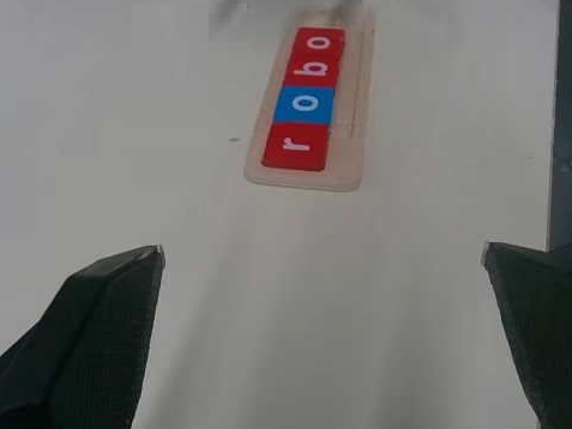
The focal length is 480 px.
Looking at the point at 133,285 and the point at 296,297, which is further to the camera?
the point at 296,297

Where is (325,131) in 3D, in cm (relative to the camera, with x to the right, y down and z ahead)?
(2.2, -4.5, 26.0)

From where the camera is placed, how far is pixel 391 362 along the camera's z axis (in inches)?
7.20

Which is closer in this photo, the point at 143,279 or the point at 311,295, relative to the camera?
the point at 143,279

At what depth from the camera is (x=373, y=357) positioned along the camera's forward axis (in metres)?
0.184

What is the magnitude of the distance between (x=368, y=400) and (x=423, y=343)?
0.108ft

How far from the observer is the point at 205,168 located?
0.253 metres

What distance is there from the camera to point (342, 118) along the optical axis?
0.266 metres

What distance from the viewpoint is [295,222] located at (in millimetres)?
227

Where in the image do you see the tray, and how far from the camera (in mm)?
(354, 82), 284 mm

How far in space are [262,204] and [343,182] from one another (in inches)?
1.65

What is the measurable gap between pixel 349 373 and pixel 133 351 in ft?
0.382

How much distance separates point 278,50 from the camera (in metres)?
0.312

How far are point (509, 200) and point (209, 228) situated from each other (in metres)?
0.145

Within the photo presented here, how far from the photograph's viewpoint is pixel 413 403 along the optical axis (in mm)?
173

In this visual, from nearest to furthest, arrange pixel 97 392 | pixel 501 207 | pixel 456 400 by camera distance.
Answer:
pixel 97 392, pixel 456 400, pixel 501 207

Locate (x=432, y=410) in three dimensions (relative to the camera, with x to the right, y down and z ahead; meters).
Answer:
(0.054, 0.072, 0.172)

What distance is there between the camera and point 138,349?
0.086 m
